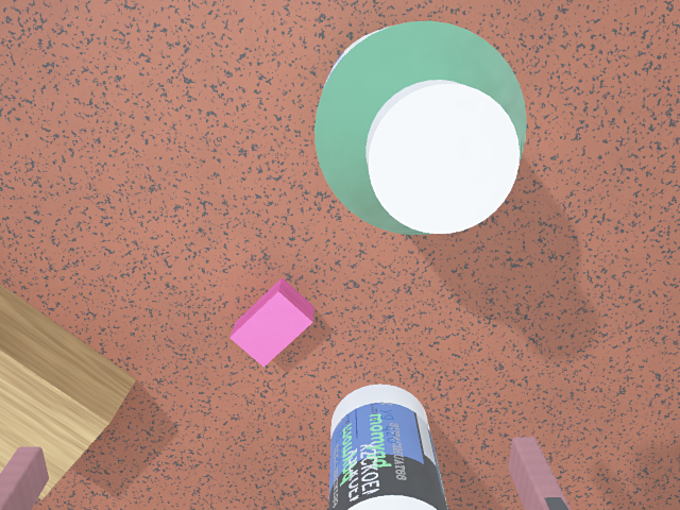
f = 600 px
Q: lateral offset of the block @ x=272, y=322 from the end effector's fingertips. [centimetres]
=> 1.1 cm to the left
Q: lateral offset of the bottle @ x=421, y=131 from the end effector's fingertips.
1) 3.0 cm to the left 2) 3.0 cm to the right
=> 2
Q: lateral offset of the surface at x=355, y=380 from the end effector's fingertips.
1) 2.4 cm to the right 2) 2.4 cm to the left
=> 1
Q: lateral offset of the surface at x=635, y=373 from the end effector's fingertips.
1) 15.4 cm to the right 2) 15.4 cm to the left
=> 1
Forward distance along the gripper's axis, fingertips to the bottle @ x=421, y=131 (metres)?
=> 0.009 m
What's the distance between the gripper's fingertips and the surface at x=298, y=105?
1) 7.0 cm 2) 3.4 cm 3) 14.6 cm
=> 3
